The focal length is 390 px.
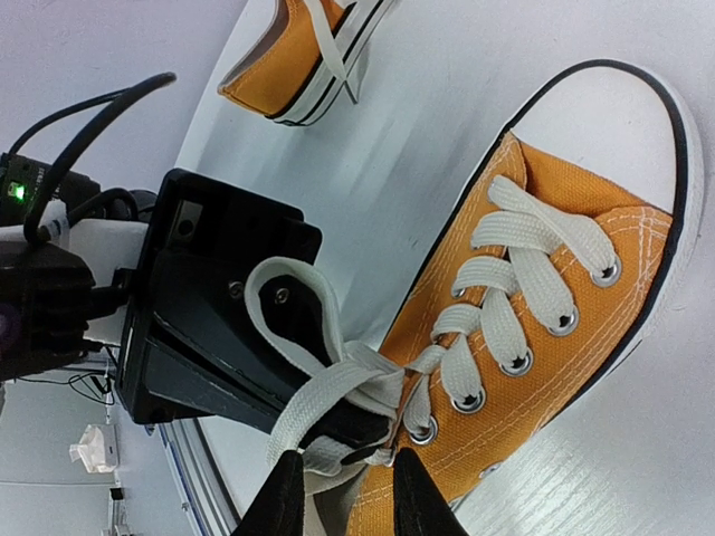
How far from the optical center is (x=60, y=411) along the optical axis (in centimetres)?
111.4

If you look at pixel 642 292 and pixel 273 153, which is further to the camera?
pixel 273 153

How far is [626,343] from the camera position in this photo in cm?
9.0

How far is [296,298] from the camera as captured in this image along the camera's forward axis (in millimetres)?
142

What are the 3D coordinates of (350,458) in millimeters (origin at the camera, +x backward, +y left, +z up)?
(-96, 0, -51)

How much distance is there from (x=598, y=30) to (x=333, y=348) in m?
0.18

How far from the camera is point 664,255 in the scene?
0.08 m

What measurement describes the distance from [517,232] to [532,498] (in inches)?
4.26

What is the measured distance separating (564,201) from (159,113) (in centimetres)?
61.0

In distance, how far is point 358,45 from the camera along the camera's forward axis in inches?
9.49

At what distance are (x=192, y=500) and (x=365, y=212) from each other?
0.35 metres

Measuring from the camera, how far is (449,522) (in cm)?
6.0

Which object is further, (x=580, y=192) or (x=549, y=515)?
(x=549, y=515)

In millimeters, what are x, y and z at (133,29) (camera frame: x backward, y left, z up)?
(-436, 322, 357)

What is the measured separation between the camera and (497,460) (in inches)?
3.93

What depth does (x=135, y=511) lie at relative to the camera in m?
0.55

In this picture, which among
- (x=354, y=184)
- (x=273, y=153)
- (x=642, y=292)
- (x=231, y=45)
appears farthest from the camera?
(x=231, y=45)

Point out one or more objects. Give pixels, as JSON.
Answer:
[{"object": "bunched lace", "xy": [336, 396]}]
